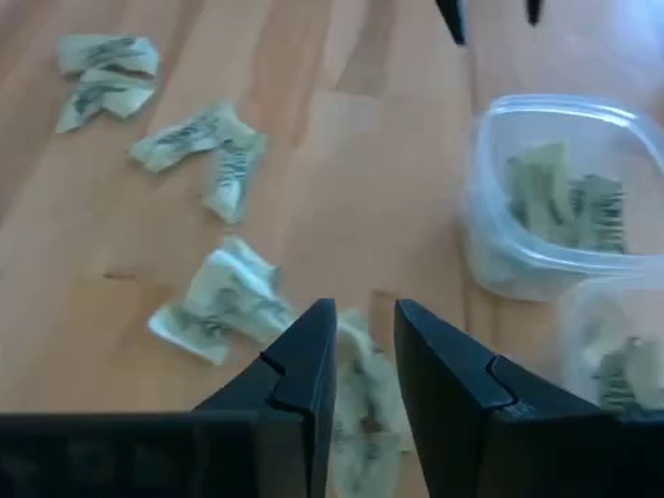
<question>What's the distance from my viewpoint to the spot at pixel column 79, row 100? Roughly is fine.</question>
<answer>~24 centimetres</answer>
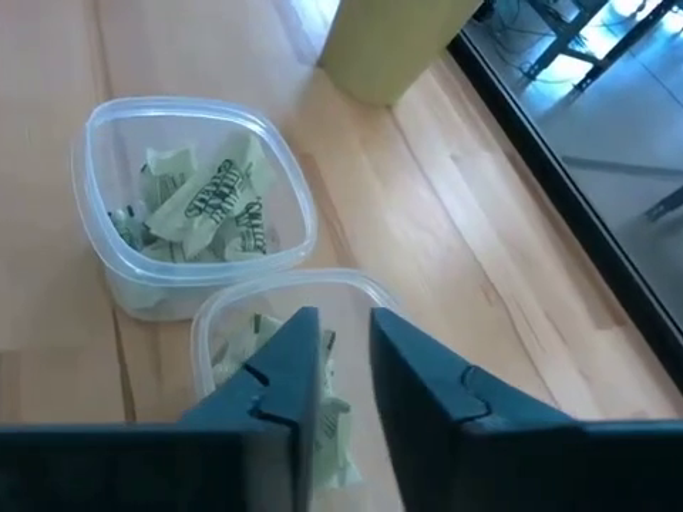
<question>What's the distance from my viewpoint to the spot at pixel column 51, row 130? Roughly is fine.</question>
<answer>~22 centimetres</answer>
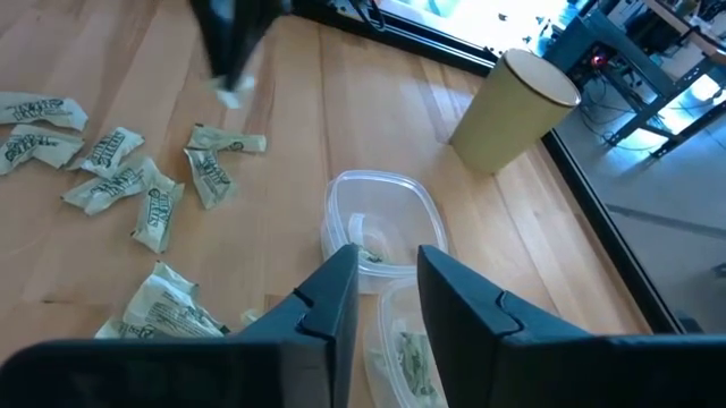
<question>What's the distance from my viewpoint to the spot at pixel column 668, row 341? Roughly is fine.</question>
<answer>~4 centimetres</answer>
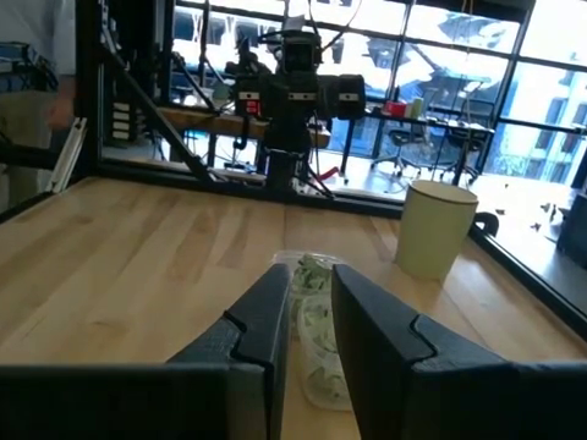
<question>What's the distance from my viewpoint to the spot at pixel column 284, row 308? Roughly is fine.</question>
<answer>~8 centimetres</answer>
